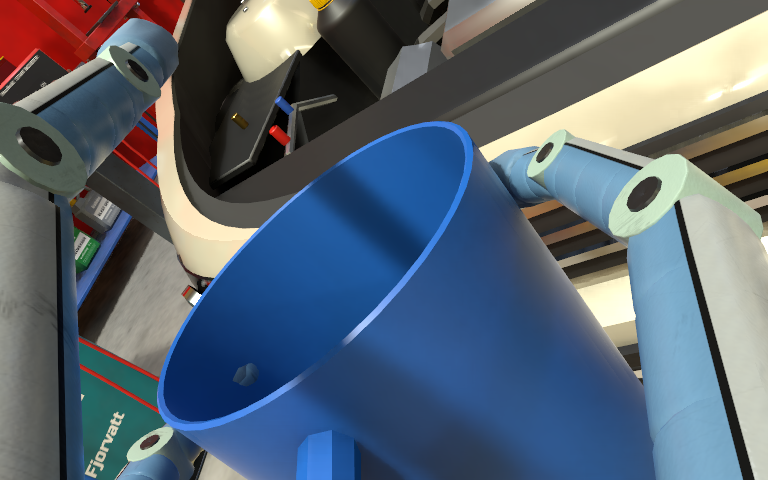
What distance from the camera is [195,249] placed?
0.79m

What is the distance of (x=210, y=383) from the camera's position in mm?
163

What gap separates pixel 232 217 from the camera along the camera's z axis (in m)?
0.75

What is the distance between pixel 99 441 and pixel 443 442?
172.7 cm

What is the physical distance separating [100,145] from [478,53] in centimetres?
59.0

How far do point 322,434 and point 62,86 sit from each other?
2.86 inches

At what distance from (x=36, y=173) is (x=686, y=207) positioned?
77mm

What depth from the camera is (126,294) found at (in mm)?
3192

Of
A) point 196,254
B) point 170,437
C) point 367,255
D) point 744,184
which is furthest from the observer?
point 196,254

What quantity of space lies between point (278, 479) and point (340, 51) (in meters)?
1.05

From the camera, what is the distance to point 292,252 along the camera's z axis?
0.19 meters

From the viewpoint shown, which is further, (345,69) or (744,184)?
(345,69)

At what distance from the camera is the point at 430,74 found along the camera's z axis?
26.50 inches

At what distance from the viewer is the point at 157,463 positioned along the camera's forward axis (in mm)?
141

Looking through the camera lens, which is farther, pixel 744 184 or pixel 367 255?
pixel 744 184

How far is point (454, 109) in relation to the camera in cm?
59.0

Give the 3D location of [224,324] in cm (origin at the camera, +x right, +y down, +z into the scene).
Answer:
(-4.9, 2.6, 17.8)

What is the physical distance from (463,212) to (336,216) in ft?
0.29

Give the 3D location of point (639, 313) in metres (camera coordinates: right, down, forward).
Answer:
(0.029, 0.008, 0.066)

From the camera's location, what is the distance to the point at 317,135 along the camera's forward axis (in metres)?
1.10

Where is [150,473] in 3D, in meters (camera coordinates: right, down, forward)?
(-0.056, 0.056, 0.138)

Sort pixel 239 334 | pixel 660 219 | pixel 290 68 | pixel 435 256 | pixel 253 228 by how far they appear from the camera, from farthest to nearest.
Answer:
pixel 290 68 → pixel 253 228 → pixel 239 334 → pixel 435 256 → pixel 660 219

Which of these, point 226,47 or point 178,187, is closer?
point 178,187
